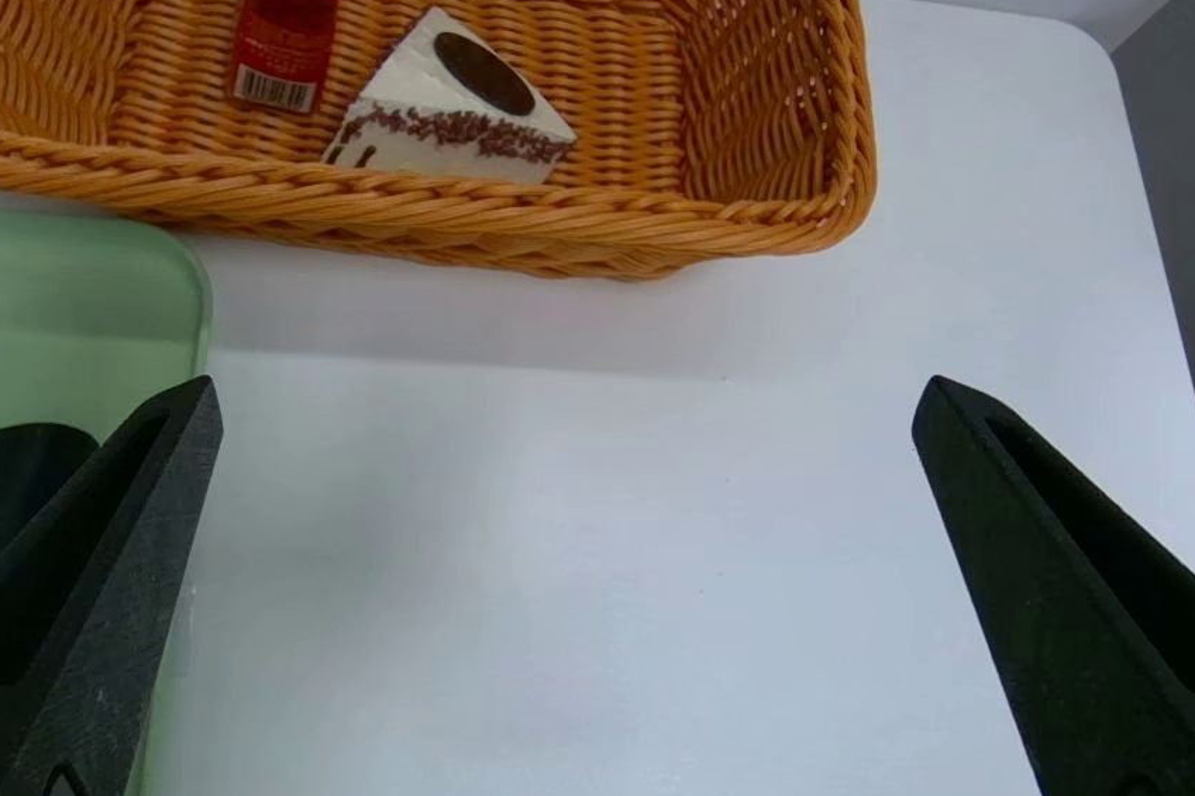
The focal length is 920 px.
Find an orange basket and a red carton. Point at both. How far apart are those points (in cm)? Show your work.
Orange basket: pixel (681, 34), depth ≈ 38.6 cm
Red carton: pixel (286, 6), depth ≈ 29.5 cm
Difference in the image plane ≈ 15.1 cm
Depth difference = 38.6 − 29.5 = 9.1 cm
Total distance = √(difference in the image plane² + depth difference²) = √(15.1² + 9.1²) = 17.6 cm
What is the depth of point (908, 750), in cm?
31.8
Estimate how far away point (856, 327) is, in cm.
37.4
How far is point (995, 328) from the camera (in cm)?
38.3
